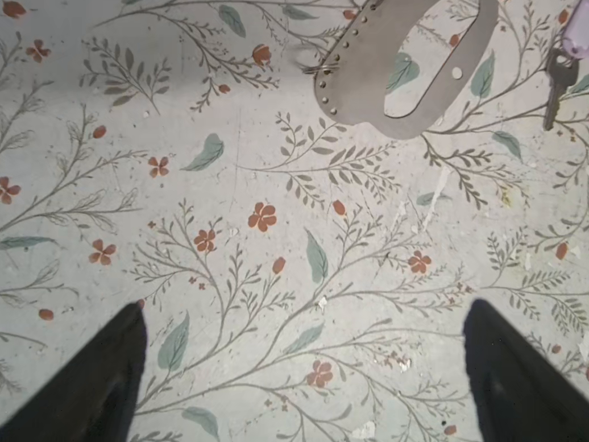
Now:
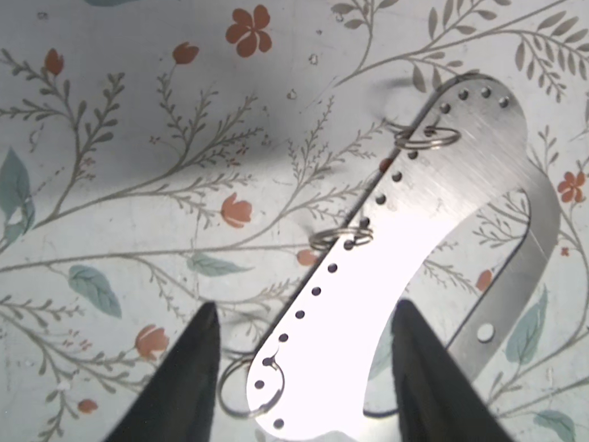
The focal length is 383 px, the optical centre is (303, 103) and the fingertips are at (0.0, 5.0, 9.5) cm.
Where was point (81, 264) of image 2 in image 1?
[225, 4]
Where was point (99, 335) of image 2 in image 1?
[233, 46]
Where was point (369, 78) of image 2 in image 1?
out of view
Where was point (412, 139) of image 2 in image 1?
out of view
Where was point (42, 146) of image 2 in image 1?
out of view
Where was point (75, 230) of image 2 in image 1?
out of view
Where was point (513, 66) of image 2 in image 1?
out of view
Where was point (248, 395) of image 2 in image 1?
[316, 92]
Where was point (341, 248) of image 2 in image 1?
[368, 9]
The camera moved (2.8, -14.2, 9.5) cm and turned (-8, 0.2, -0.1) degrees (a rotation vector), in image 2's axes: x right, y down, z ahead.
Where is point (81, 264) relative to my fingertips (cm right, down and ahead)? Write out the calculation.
Match in image 1: (225, 4)
Lens distortion: small
Without the rotation = (225, 4) rotated by (8, -0.2, 0.1) degrees = (220, -56)
Parallax in y = -56 − 264 = -320 px
Pixels from centre = -56 − 103 = -159 px
Depth = (focal length × move down − pixels from centre × move ahead) ÷ parallax = (383 × (-14.2) − (-159) × 9.5) ÷ (-320) = (-5438.6 − (-1510.5)) ÷ (-320) = -3928.1 ÷ (-320) = 12.3 cm
Right of the camera ≈ -7.2 cm
Down from the camera ≈ 4.9 cm
From the fingertips = (right, down, depth) − fingertips = (-7.2, 4.9, 12.3) − (0.0, 5.0, 9.5) = (-7.2, -0.1, 2.8) cm
Is that point where the fingertips would close? no
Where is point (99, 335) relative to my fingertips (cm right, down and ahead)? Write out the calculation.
Match in image 1: (233, 46)
Lens distortion: small
Without the rotation = (233, 46) rotated by (8, -0.2, 0.1) degrees = (230, -10)
Parallax in y = -10 − 335 = -345 px
Pixels from centre = -10 − 103 = -113 px
Depth = (focal length × move down − pixels from centre × move ahead) ÷ parallax = (383 × (-14.2) − (-113) × 9.5) ÷ (-345) = (-5438.6 − (-1073.5)) ÷ (-345) = -4365.1 ÷ (-345) = 12.7 cm
Right of the camera ≈ -6.8 cm
Down from the camera ≈ 7.2 cm
From the fingertips = (right, down, depth) − fingertips = (-6.8, 7.2, 12.7) − (0.0, 5.0, 9.5) = (-6.8, 2.2, 3.2) cm
Is that point where the fingertips would close? no
